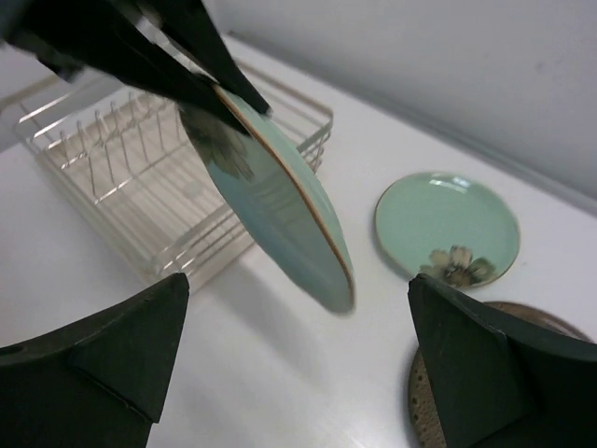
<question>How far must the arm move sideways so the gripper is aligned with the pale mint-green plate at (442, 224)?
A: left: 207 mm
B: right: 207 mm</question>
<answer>B</answer>
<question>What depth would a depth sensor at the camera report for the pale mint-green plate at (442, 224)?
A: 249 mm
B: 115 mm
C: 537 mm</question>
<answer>C</answer>
